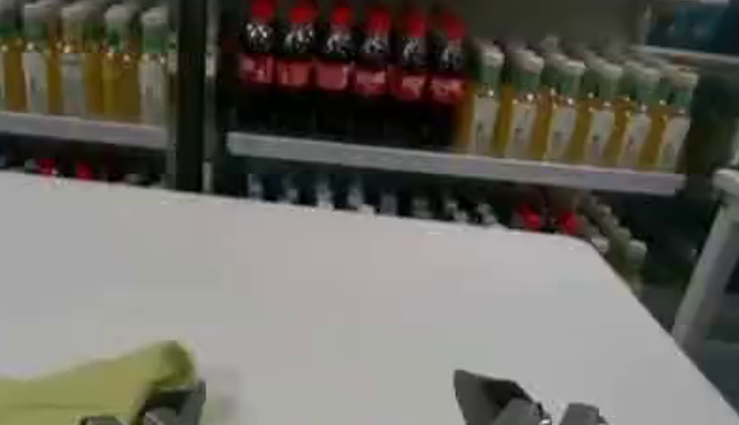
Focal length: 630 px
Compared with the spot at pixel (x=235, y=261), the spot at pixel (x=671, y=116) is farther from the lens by 69.9 cm.
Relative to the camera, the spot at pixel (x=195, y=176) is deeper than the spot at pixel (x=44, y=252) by 59.6 cm.
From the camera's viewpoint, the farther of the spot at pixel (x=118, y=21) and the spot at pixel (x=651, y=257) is the spot at pixel (x=651, y=257).
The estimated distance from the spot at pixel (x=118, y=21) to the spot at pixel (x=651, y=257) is 115.9 cm.
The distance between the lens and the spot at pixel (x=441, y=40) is 119.0 cm.
